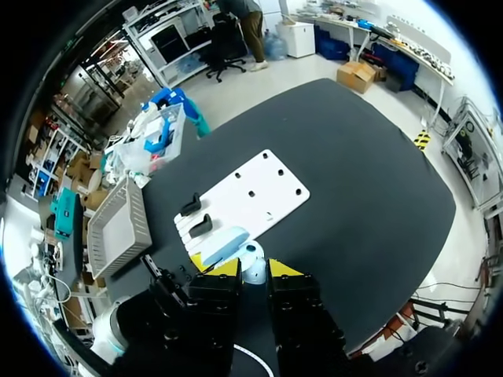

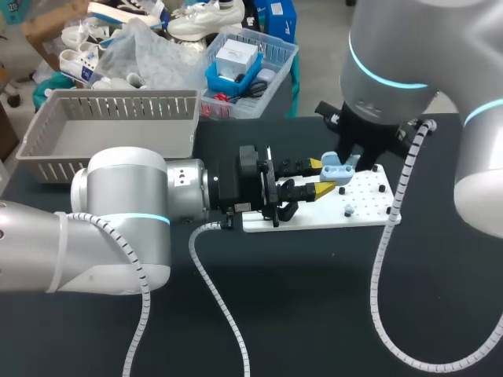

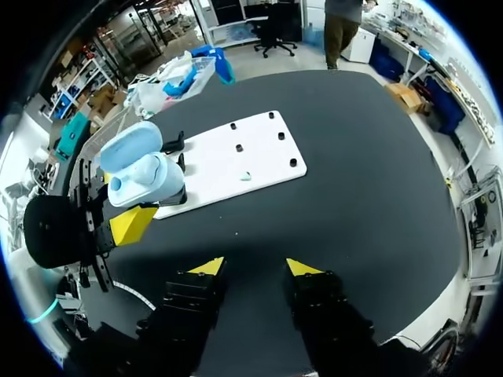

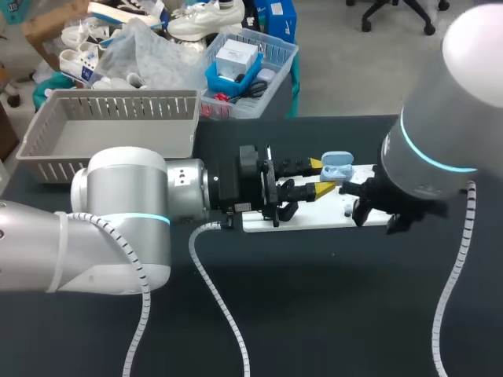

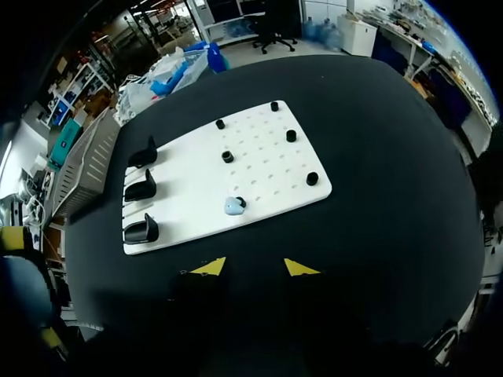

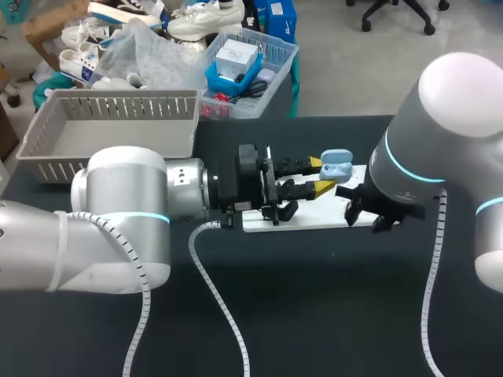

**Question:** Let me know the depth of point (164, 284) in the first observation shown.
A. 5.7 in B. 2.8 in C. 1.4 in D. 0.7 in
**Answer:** A

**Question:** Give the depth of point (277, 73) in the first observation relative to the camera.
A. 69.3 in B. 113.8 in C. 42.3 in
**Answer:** A

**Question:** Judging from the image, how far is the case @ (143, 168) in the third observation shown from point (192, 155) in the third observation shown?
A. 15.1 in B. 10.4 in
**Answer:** B

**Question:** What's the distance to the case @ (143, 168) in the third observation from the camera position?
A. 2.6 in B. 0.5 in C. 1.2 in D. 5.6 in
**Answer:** A

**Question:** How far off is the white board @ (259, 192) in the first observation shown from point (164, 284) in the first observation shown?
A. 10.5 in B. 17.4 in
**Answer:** A

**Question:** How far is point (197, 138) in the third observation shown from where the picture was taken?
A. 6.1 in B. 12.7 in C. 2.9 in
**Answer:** B

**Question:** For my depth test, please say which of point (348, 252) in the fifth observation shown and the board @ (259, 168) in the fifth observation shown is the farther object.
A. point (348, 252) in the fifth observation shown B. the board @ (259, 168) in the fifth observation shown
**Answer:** B

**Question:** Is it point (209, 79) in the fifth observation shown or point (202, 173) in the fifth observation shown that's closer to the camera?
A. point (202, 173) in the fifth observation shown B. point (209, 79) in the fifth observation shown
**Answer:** A

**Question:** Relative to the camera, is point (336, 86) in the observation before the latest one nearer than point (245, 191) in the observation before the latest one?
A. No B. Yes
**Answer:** A

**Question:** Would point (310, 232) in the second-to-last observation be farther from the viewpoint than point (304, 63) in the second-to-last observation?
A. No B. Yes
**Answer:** A

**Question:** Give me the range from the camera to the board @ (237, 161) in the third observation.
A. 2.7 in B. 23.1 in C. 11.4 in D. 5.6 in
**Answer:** C

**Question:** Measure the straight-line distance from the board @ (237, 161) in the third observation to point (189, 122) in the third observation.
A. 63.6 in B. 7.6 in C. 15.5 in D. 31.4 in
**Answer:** B

